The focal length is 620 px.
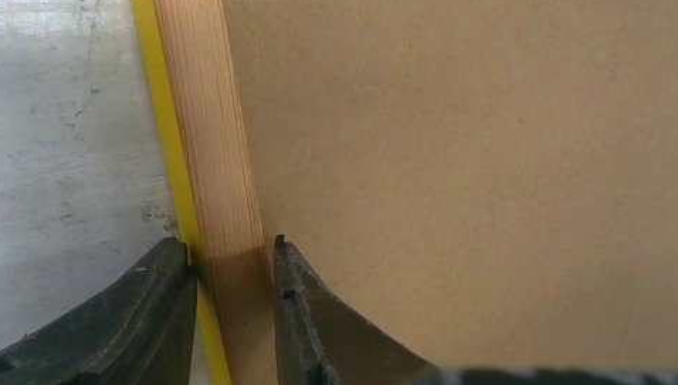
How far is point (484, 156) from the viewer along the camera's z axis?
0.190 m

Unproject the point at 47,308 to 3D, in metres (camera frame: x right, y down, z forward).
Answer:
(-0.069, 0.028, 0.138)

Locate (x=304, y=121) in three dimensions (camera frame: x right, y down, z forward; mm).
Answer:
(-9, -18, 159)

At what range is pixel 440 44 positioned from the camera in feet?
0.575

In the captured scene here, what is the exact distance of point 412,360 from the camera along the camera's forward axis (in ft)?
0.264

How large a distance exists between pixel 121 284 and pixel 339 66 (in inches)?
3.30

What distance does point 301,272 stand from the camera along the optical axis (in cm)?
11.8

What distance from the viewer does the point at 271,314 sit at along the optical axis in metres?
0.160

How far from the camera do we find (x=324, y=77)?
159 millimetres

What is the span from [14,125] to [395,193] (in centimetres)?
10.1

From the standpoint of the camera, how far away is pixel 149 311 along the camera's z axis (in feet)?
0.308

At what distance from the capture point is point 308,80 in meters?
0.157

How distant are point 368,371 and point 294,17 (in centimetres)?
10.3

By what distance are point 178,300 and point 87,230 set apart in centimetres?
3.8

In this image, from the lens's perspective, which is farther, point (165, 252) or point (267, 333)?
point (267, 333)

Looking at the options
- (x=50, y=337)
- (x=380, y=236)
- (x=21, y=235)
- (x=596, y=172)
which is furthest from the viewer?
(x=596, y=172)

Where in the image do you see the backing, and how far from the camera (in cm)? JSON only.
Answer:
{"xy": [532, 47], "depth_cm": 19.2}

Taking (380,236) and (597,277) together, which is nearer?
(380,236)
